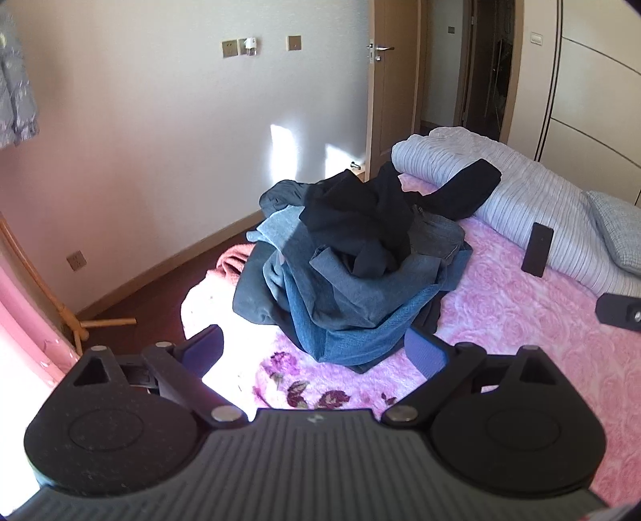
Roughly how far is the black garment near x=361, y=217 from the dark phone near x=539, y=249 in the actual scene (millimeters)?
557 mm
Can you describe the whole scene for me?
This is a bedroom with a pile of dark and blue clothes heaped on a bed with a pink floral cover. A pale rolled-up quilt and a pillow lie along the far side of the bed. Behind it are a plain light wall, an open wooden door and a pale wardrobe.
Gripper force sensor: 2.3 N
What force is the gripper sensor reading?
The gripper force sensor reads 2.3 N.
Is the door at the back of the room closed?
No, the door is open.
how far the rolled striped duvet near x=521, y=188 from the pink rose-patterned bed cover near x=521, y=321
[millimeters]
429 mm
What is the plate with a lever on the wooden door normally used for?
Opening and closing the door
